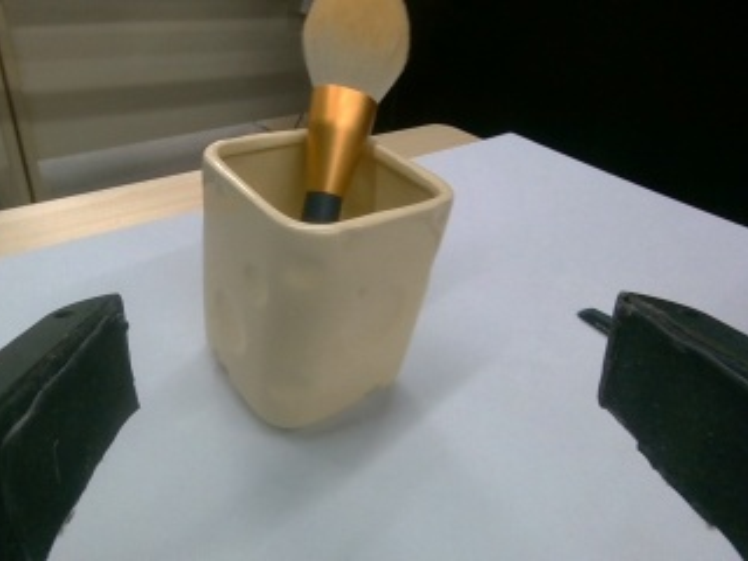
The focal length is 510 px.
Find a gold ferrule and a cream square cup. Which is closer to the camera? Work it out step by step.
Gold ferrule: at (342, 106), depth ≈ 21.6 cm
Cream square cup: at (314, 286), depth ≈ 17.4 cm
Depths: 17.4 < 21.6
Closer: cream square cup
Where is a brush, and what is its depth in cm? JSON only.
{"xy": [356, 29], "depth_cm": 20.7}
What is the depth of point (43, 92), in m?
1.233
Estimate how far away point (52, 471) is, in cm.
6.7
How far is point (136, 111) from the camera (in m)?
1.413
